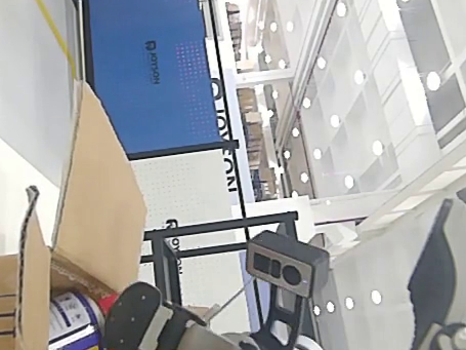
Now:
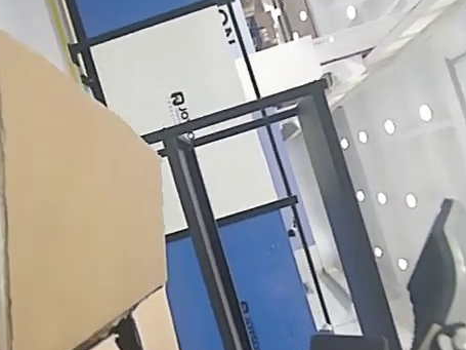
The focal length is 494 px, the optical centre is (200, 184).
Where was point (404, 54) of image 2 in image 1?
[394, 229]
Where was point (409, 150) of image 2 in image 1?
[393, 324]
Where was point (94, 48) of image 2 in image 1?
hidden
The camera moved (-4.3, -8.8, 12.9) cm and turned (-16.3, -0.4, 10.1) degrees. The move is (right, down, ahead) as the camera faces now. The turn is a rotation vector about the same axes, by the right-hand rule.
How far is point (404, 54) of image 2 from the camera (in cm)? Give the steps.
Same point in image 1: (394, 229)
Lens distortion: small
Without the rotation = (394, 229) rotated by (16.3, 0.4, -10.1) degrees = (395, 51)
Parallax in x = 395 - 404 = -9 px, too small to triangulate
Depth ≈ 570.1 cm
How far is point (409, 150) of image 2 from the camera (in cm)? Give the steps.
Same point in image 1: (393, 324)
Lens distortion: small
Without the rotation = (393, 324) rotated by (16.3, 0.4, -10.1) degrees = (400, 146)
Parallax in x = 400 - 409 = -9 px, too small to triangulate
Depth ≈ 597.2 cm
